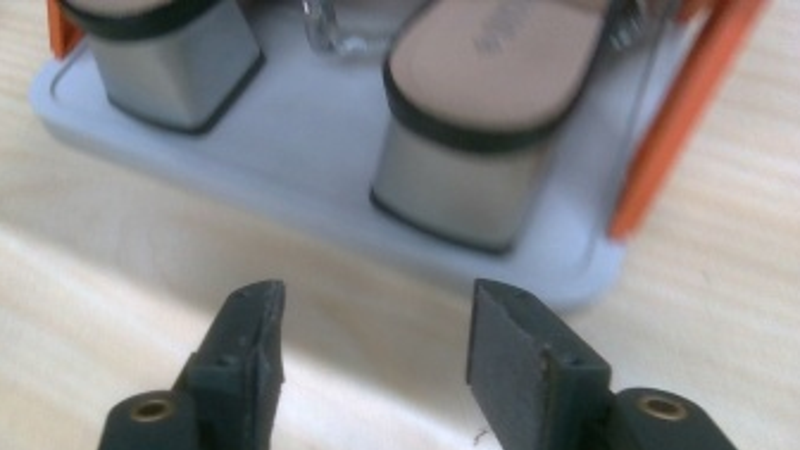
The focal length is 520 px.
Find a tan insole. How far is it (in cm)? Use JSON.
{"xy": [489, 55], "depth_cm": 12.6}
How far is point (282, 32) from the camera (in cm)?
21.7
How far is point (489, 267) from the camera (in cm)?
16.3
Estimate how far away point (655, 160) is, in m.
0.147
